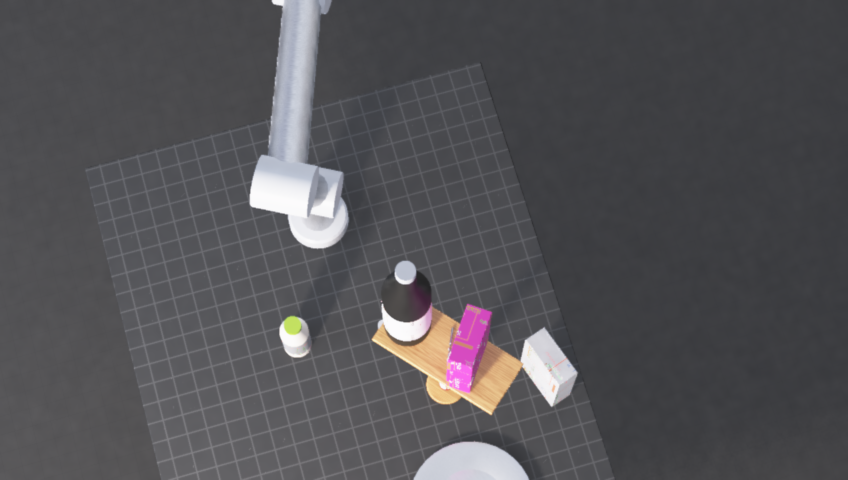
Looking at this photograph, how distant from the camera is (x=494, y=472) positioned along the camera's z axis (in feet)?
9.703

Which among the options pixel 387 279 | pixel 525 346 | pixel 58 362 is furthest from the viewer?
pixel 58 362

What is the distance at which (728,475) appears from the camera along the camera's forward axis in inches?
146.29

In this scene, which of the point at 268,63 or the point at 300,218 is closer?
the point at 300,218

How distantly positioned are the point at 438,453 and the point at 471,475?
0.222 ft

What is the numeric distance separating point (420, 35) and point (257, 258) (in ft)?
3.636

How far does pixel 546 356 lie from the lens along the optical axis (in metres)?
2.851

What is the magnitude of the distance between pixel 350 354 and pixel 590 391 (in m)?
0.900

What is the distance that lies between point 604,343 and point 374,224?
35.13 inches

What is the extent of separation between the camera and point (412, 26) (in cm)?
402.9

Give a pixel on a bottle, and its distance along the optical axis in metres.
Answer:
(295, 336), 2.923 metres

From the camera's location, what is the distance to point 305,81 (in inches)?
105.33

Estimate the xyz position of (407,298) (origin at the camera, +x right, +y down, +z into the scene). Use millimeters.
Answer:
(-24, 86, 2564)

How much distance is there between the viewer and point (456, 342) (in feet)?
8.511

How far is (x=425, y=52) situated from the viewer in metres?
4.009

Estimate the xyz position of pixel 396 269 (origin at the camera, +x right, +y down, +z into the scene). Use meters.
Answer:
(-0.040, 0.042, 2.499)

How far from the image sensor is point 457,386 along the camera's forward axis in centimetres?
273.3

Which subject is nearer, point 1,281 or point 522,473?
point 522,473
